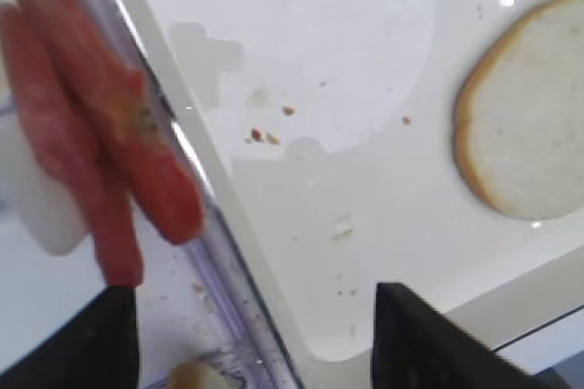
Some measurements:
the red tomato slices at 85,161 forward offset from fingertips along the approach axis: 5.3 cm
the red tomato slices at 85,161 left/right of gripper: left
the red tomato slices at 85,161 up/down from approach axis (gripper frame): up by 1.9 cm
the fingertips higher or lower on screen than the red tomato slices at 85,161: lower
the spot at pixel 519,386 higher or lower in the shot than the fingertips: lower
